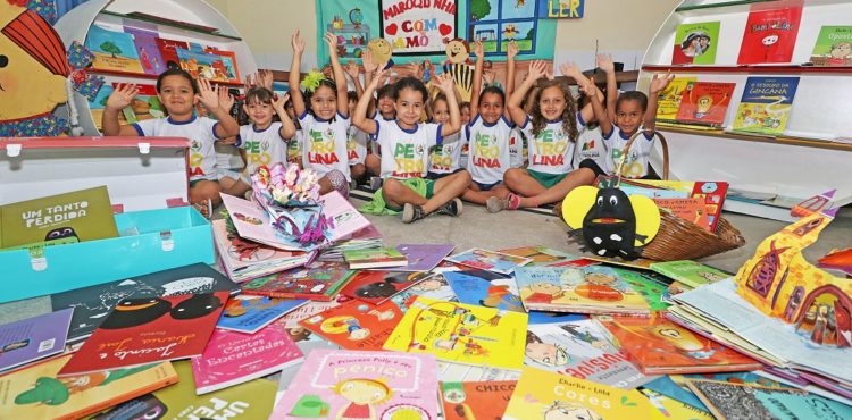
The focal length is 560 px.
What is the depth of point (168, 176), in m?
1.705
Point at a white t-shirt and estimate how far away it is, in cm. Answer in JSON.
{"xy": [195, 137], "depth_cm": 226.0}
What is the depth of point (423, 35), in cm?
302.7
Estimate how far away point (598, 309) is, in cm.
113.9
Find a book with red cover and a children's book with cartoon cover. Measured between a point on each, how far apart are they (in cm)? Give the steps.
Book with red cover: at (149, 333), depth ~ 104.9 cm
Children's book with cartoon cover: at (461, 333), depth ~ 107.0 cm
Offset in the image plane ~ 58.7 cm
Depth offset = 107.0 - 104.9 = 2.1 cm
Total distance = sqrt(offset in the image plane**2 + depth offset**2) = sqrt(58.7**2 + 2.1**2) = 58.7 cm
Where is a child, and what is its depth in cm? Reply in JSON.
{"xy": [323, 118], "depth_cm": 243.8}
